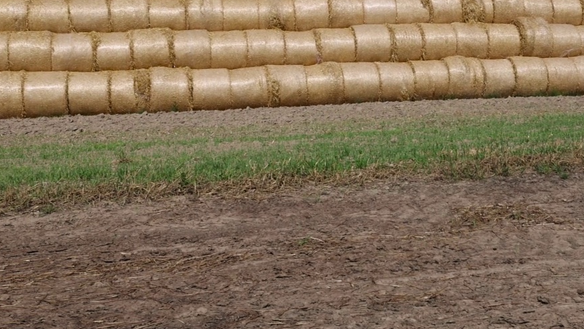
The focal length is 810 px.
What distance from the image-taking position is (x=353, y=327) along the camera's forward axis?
17.0 feet

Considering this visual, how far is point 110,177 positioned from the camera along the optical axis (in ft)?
29.0

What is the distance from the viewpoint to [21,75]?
15.9m

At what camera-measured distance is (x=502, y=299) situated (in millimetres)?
5501

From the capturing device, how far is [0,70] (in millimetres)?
16238

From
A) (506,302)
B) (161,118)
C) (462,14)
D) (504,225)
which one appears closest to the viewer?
(506,302)

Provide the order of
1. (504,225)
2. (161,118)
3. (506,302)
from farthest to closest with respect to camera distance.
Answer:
(161,118) > (504,225) > (506,302)

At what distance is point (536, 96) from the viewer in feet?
58.1

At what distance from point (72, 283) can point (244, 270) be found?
1.25 meters

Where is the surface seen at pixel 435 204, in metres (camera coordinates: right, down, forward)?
(1.39, 0.39, 7.77)

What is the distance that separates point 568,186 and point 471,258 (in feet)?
8.49

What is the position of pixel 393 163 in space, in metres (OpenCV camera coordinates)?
(1.17, -0.01, 9.24)

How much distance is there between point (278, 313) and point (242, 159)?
14.8ft

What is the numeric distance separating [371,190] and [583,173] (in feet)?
8.23

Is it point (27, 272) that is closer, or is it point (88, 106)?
point (27, 272)

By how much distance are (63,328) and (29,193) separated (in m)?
3.38

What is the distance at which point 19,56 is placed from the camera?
16195 millimetres

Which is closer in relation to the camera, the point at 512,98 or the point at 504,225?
the point at 504,225

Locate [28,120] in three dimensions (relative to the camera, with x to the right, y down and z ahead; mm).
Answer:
(-4926, -822, 15475)

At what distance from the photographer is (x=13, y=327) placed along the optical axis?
533 cm

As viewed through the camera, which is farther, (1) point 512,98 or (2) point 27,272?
(1) point 512,98

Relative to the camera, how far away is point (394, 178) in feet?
28.9

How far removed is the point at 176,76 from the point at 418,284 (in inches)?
440
